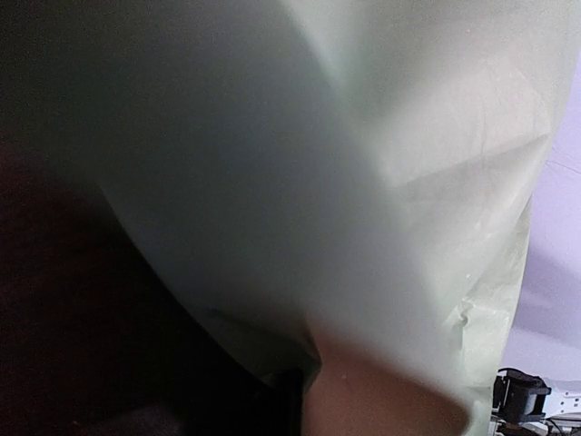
Prompt: Which object lies further away from the lens, point 272,346 or point 548,195? Answer in a sentence.
Response: Of point 272,346 and point 548,195, the more remote from the camera is point 548,195.

Prompt: Find the distance between point 73,86 and the camera. Answer in metres. Answer in a sentence.
Response: From the viewpoint of this photo, point 73,86 is 0.040 metres away.

Prompt: depth from camera for point 551,284
Answer in metres. Answer in a sentence.
Response: The camera is separated from point 551,284 by 0.490 metres.

Prompt: Which sits further from the lens, point 184,292 or point 561,206? Answer in a sentence.
Response: Of the two, point 561,206 and point 184,292, the farther is point 561,206.

Prompt: is point 250,366 further away than 0.11 metres from cam
Write 1 for yes and 0 for no.
Response: 0

